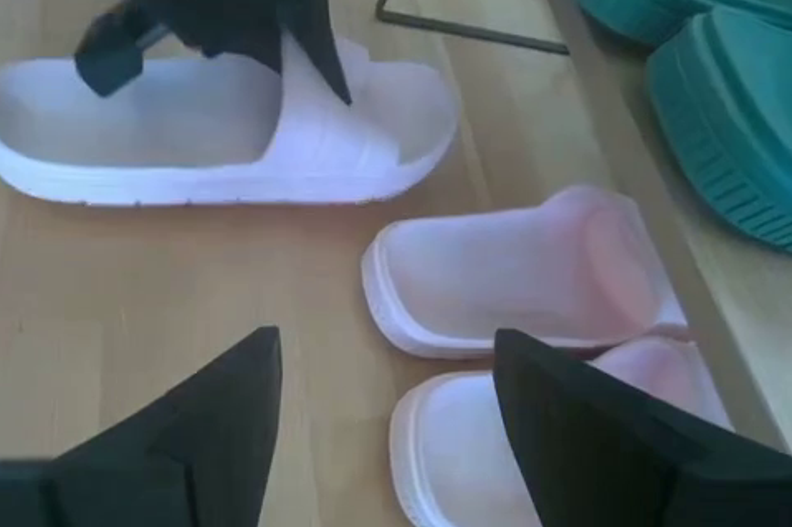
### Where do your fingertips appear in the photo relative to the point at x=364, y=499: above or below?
In the photo, the fingertips are above the point at x=364, y=499.

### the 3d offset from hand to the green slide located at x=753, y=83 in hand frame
10.8 centimetres to the right, 5.4 centimetres up and 6.3 centimetres forward from the fingertips.

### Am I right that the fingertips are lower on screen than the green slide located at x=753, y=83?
Yes.

